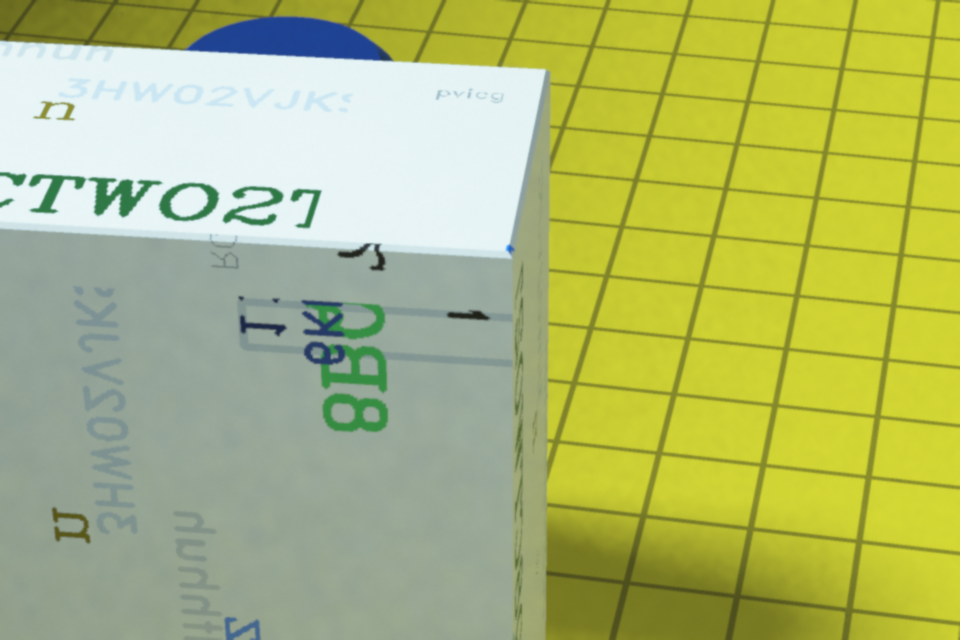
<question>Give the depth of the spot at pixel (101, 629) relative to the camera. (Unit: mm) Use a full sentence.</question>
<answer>The range from the camera to the spot at pixel (101, 629) is 481 mm.</answer>
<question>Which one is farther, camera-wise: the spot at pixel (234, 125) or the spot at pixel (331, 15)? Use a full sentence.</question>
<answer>Between the spot at pixel (234, 125) and the spot at pixel (331, 15), the more distant from the lens is the spot at pixel (331, 15).</answer>
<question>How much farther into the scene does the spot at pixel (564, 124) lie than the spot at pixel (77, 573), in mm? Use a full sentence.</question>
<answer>Seen from the camera, the spot at pixel (564, 124) lies further off than the spot at pixel (77, 573) by about 401 mm.</answer>
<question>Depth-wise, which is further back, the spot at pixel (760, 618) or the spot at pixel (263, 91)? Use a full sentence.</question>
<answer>Depth comparison of the spot at pixel (760, 618) and the spot at pixel (263, 91): the farther is the spot at pixel (760, 618).</answer>
